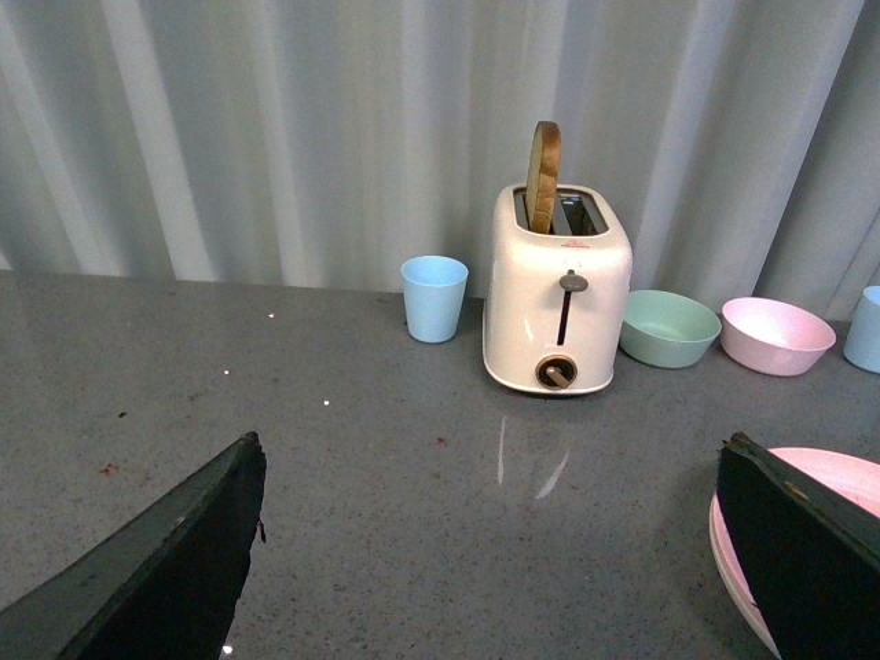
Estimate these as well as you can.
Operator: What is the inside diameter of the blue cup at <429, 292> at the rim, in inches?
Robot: Roughly 2.7 in
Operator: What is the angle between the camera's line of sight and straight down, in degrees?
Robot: Roughly 60 deg
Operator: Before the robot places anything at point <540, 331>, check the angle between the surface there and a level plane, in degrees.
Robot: Roughly 89 deg
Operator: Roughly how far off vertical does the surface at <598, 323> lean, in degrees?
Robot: Roughly 0 deg
